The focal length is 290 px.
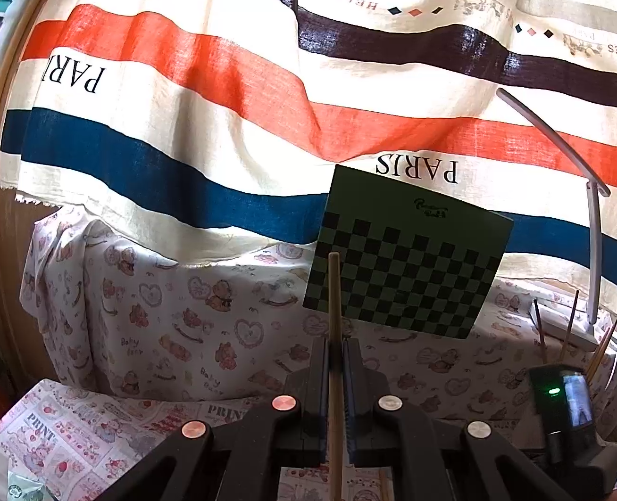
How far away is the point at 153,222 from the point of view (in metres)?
0.270

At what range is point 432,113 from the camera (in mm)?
288

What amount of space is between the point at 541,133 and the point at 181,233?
0.506 meters

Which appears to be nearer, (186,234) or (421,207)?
(421,207)

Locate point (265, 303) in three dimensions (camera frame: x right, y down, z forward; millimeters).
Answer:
(-45, 54, 292)

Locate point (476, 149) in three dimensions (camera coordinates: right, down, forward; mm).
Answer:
(239, -152, 353)

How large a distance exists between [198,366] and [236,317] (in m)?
0.093

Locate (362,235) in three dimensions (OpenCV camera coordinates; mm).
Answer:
(44, -13, 239)

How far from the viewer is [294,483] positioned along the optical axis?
0.206 metres

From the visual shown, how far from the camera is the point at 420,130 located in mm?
312

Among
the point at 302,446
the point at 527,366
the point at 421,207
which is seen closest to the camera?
the point at 302,446

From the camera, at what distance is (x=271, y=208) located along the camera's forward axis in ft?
1.013

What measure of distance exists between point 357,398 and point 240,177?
24.8cm

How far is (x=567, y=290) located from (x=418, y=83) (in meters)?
0.423

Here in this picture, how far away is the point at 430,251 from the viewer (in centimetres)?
23.6

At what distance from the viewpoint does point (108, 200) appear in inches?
10.60

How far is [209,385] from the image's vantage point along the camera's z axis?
1.031ft

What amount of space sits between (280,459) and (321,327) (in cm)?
23.4

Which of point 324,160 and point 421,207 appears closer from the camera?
point 421,207

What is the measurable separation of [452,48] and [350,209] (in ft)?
0.736

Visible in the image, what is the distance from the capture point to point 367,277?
24.9cm

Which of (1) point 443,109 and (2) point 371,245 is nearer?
(2) point 371,245

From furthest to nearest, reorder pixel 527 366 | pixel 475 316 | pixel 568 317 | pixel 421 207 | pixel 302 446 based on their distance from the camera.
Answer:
1. pixel 568 317
2. pixel 527 366
3. pixel 475 316
4. pixel 421 207
5. pixel 302 446
